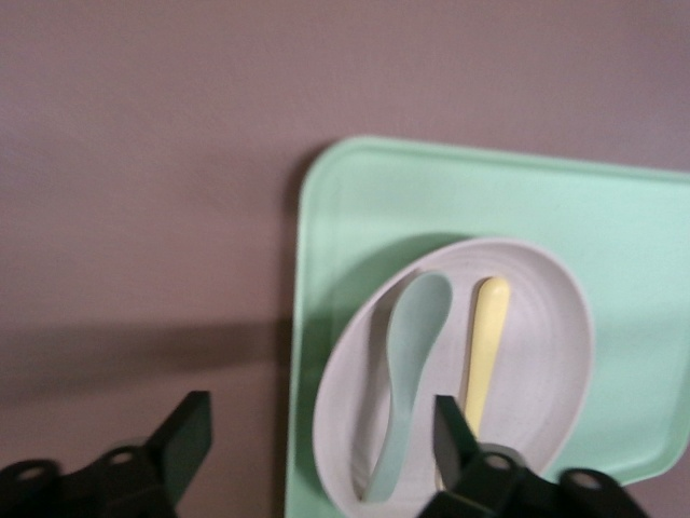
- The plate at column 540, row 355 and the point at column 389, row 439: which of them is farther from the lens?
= plate at column 540, row 355
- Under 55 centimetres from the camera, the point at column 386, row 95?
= Yes
